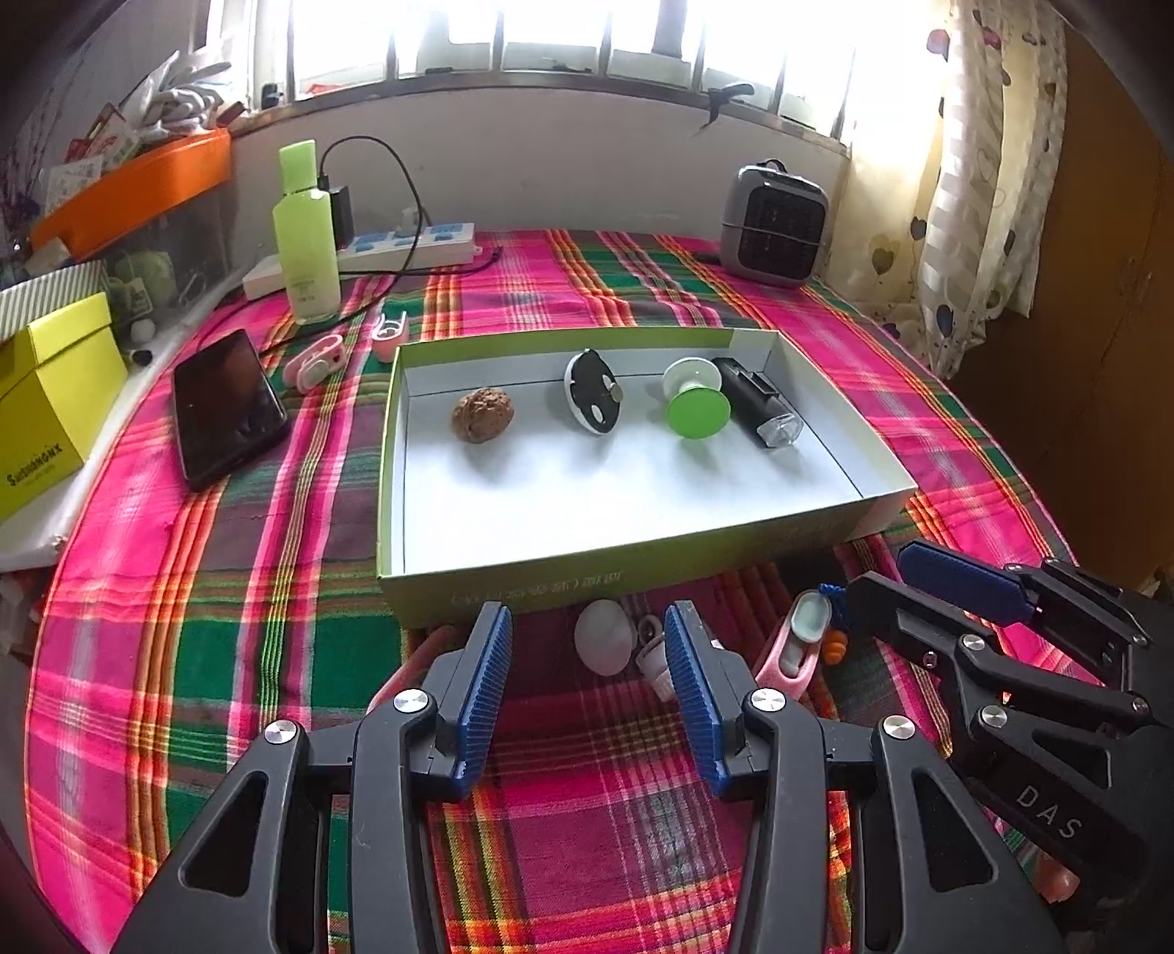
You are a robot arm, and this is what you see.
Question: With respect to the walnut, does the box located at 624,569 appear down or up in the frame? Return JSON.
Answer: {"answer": "down"}

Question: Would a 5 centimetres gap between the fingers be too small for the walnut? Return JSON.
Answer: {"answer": false}

